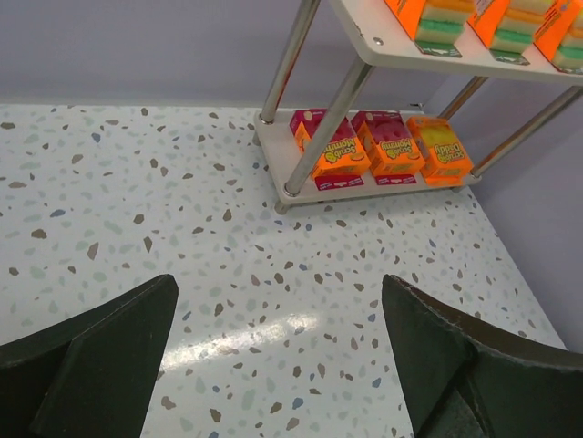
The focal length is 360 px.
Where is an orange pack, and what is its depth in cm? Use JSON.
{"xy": [448, 163], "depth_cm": 71.8}
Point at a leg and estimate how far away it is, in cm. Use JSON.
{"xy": [359, 72], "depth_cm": 39.5}
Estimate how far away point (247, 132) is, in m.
0.717
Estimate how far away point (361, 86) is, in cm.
41.2
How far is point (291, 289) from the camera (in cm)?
58.3
